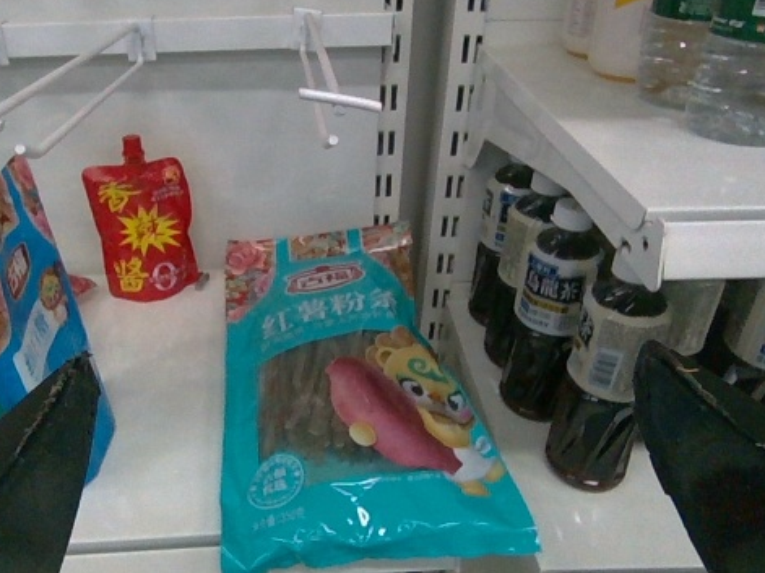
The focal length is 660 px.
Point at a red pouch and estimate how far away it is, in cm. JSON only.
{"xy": [146, 219], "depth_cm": 64.3}
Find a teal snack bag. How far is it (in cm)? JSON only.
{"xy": [359, 403], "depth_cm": 47.8}
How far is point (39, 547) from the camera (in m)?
0.081
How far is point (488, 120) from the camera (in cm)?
60.0
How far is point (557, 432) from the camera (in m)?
0.531
